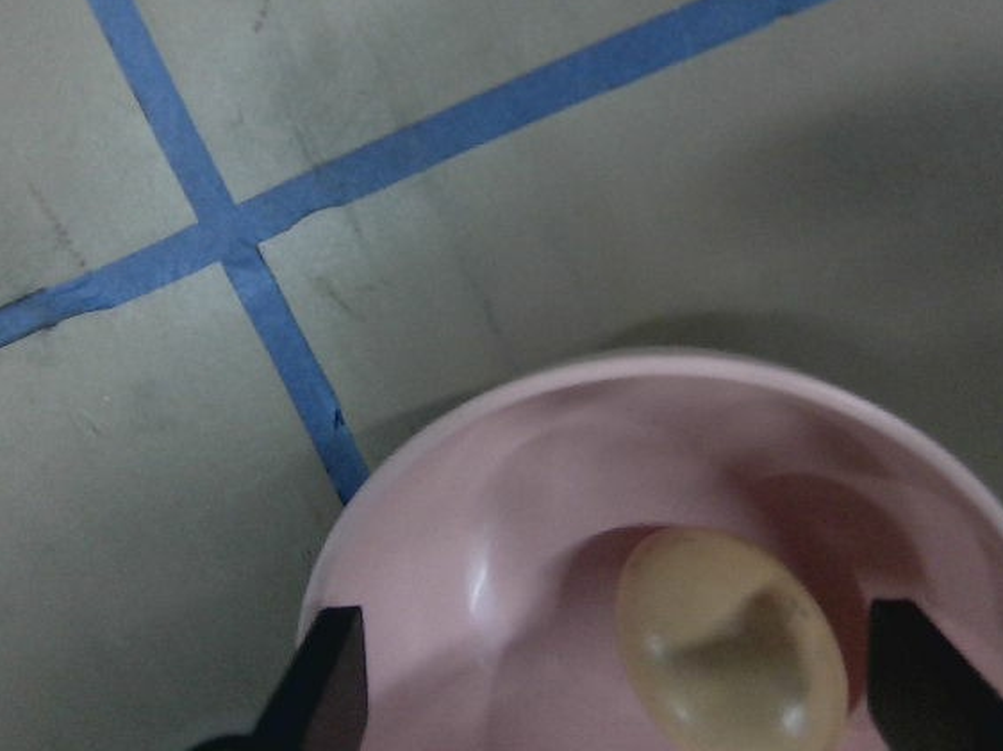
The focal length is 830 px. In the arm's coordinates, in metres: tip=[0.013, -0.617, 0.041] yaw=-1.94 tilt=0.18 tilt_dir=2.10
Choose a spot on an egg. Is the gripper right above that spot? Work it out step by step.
Egg: at (732, 639)
Spot straight below the gripper: (614, 539)
Error right in the picture ~ 0.024 m
Error up in the picture ~ -0.007 m
Picture right, in the arm's axes = (cos(yaw), sin(yaw)) = (cos(-1.94), sin(-1.94)) = (-0.361, -0.933)
Picture up, in the arm's axes = (-sin(yaw), cos(yaw)) = (0.933, -0.361)
Move = error right * picture right + error up * picture up = 0.024 * (-0.361, -0.933) + (-0.007) * (0.933, -0.361) = (-0.015, -0.020) m
Target = tip + move = (0.013, -0.617) + (-0.015, -0.020) = (-0.002, -0.637) m
Length of the move = sqrt((-0.015)**2 + (-0.020)**2) = 0.025 m
Lined up (within 0.02 m)? 0.025 >= 0.02, so no
